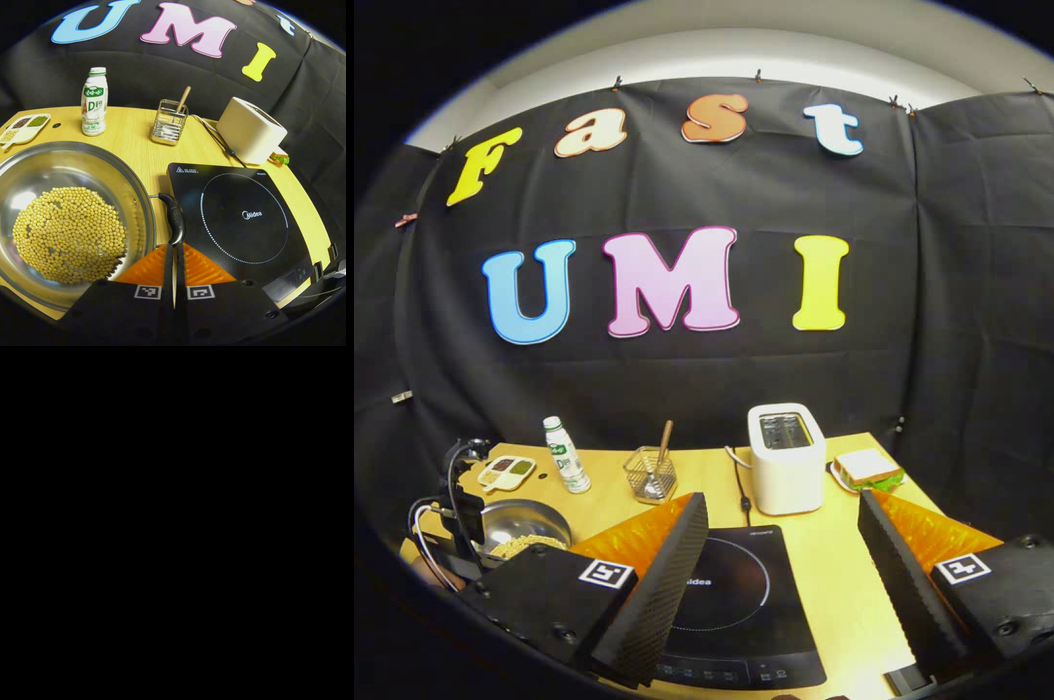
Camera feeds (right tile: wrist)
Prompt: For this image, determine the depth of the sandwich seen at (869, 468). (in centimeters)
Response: Roughly 50.2 cm

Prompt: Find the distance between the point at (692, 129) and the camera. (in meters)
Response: Roughly 0.791 m

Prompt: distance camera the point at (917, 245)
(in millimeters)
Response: Roughly 883 mm

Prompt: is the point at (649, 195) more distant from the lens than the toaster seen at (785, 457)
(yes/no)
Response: Yes

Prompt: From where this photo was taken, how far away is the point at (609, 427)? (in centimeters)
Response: Roughly 95.4 cm

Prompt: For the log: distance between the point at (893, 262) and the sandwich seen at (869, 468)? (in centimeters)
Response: Roughly 80.8 cm

